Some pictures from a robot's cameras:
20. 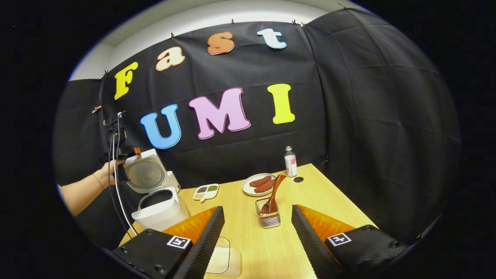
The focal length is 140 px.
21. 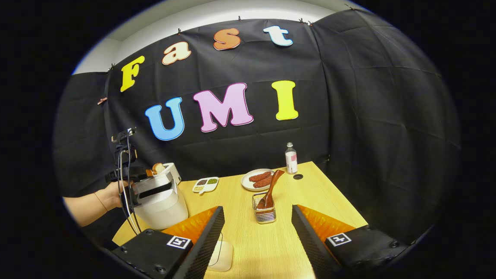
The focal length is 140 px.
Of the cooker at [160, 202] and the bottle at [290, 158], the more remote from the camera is the bottle.
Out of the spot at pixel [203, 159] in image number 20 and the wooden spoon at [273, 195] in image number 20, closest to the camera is the wooden spoon at [273, 195] in image number 20.
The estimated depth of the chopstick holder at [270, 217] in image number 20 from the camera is 387 millimeters.
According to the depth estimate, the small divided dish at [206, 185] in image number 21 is 765 millimeters from the camera.
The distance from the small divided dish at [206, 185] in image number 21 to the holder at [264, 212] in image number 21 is 482 millimeters.
